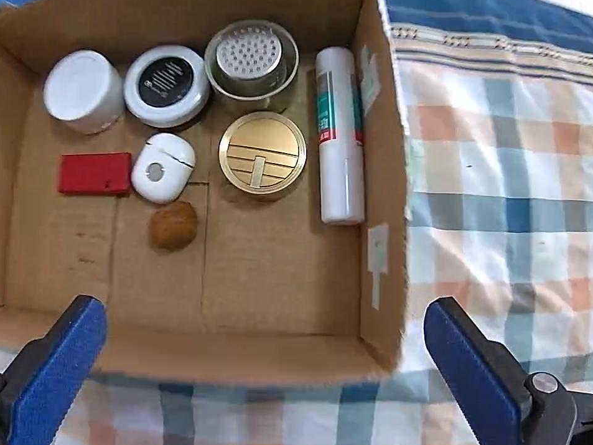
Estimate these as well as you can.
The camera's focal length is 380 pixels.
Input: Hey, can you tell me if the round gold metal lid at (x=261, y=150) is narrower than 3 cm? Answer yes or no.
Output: no
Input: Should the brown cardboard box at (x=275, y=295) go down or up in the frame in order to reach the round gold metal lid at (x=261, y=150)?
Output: up
